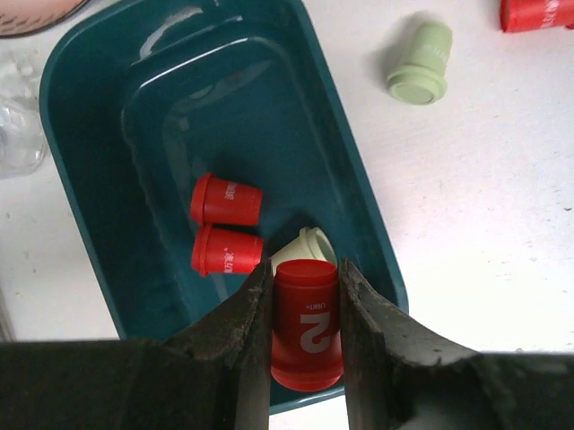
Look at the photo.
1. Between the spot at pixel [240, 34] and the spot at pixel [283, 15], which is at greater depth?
The spot at pixel [240, 34].
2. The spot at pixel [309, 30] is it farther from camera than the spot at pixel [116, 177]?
No.
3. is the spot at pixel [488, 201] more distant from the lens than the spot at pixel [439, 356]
Yes.
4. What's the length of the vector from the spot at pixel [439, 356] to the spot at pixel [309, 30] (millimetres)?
Roughly 168 mm.
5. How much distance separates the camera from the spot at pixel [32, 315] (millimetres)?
Roughly 289 mm.
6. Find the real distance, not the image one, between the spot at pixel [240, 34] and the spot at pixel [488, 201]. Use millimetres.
Roughly 202 mm.
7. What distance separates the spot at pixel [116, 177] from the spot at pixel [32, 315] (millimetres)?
Roughly 152 mm.
